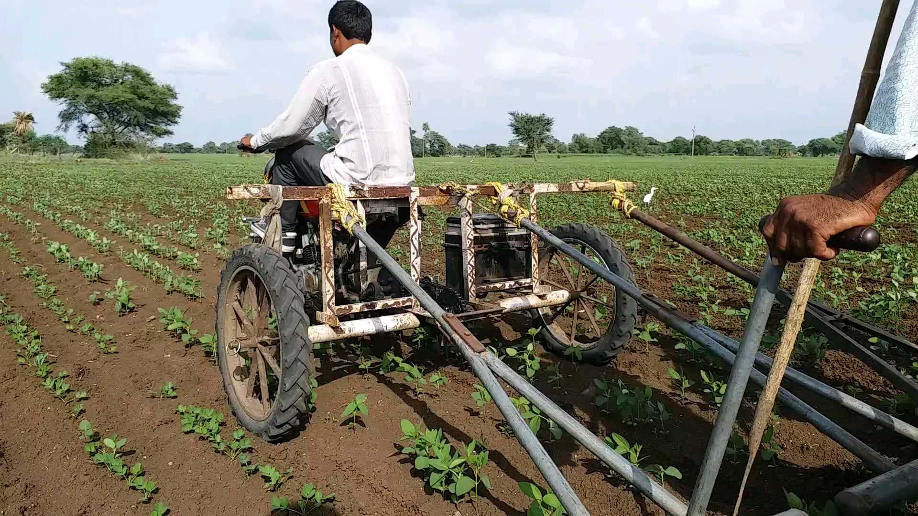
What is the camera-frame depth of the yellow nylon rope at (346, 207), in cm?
335.0
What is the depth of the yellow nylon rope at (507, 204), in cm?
371.5
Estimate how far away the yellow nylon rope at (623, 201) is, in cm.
364.6
